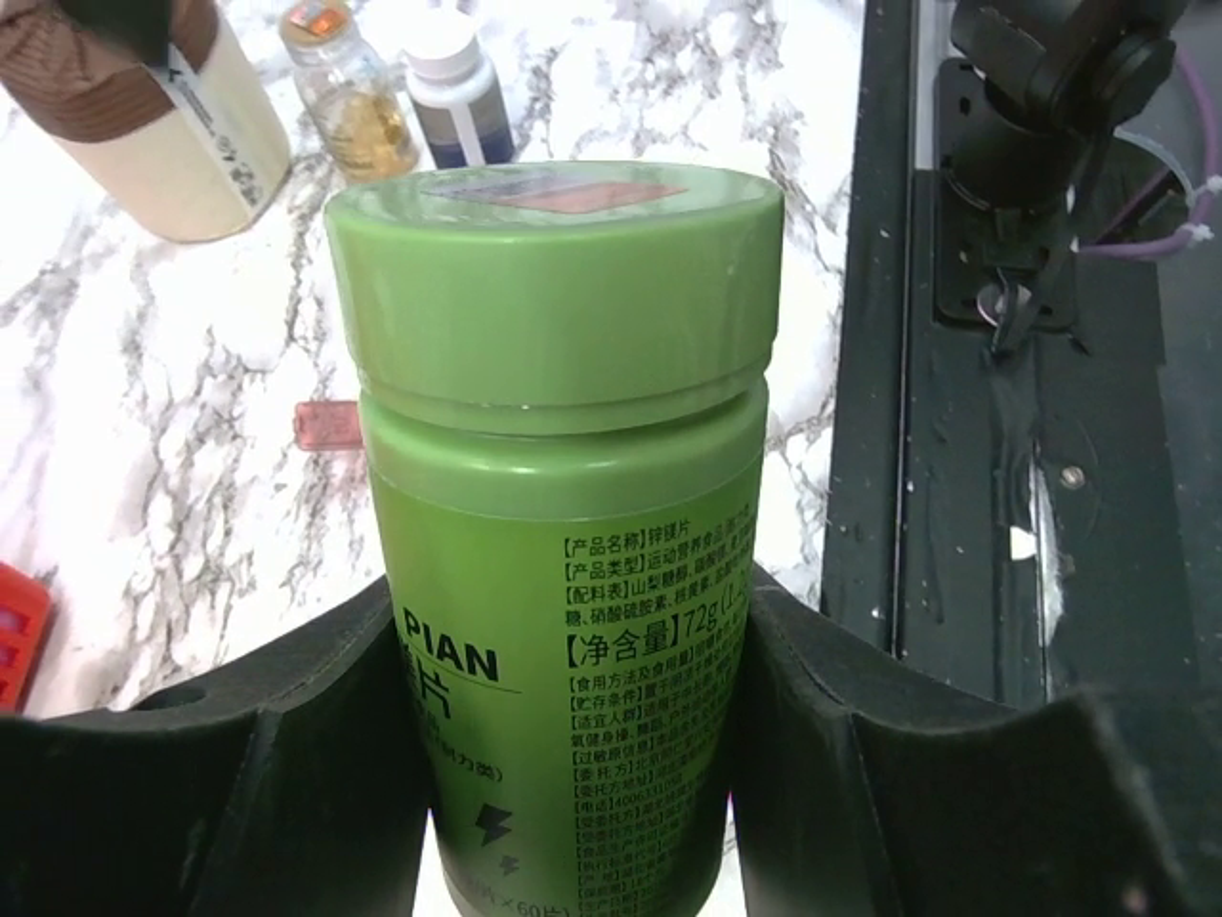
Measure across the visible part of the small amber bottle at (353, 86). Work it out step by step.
Physical size ≈ 5.2 cm
Endpoints: (304, 103), (391, 74)
Size in pixels = √((391 - 304)² + (103 - 74)²) = 92 px
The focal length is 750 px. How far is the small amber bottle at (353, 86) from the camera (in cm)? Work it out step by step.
Depth = focal length × physical size / size in pixels = 750 × 5.2 / 92 = 42.4 cm
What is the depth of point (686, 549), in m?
0.081
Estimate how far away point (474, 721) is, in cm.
8.9
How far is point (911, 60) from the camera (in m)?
0.482
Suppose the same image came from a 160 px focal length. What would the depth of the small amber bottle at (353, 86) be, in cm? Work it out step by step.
Depth = focal length × physical size / size in pixels = 160 × 5.2 / 92 = 9.0 cm
